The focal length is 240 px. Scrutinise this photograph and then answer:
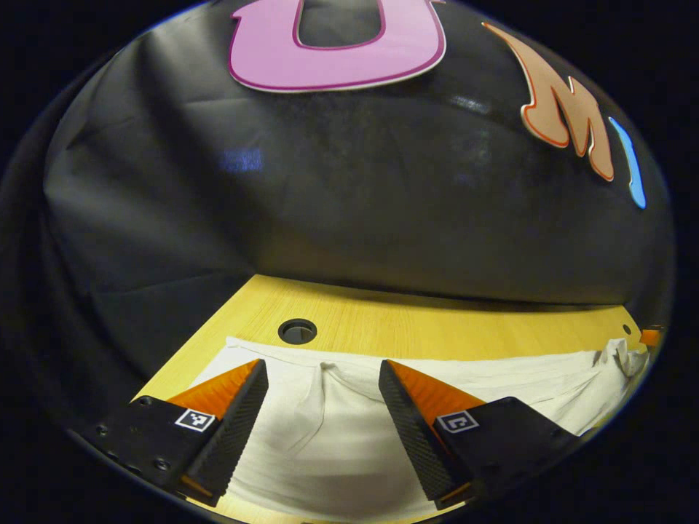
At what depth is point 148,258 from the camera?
1.006ft

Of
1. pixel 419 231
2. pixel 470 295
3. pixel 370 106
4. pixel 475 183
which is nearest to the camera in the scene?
pixel 370 106

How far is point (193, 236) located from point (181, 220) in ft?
0.130

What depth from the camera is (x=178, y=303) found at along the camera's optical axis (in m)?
0.367

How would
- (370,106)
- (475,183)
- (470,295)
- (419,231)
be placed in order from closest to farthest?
(370,106), (475,183), (419,231), (470,295)

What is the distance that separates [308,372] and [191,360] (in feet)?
0.507

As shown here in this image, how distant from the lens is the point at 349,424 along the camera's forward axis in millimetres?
170

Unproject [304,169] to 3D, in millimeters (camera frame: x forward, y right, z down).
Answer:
(264, -53, -131)

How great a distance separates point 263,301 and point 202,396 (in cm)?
29.2

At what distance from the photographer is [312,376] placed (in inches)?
8.79

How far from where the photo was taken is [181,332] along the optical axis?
384 mm

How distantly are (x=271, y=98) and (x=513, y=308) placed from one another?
53.7cm

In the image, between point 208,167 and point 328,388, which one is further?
point 208,167

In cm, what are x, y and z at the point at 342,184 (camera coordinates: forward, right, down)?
(27.2, -0.7, -10.8)

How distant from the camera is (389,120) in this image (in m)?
0.212

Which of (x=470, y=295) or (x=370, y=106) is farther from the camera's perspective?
(x=470, y=295)

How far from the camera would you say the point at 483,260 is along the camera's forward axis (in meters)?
0.310

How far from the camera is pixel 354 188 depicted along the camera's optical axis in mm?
273

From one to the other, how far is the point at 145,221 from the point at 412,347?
0.480 meters

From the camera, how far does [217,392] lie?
0.288 feet

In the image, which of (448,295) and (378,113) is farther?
(448,295)

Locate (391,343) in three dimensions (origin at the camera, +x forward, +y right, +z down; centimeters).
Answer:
(29.3, 5.8, 12.3)

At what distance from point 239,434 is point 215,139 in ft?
1.166
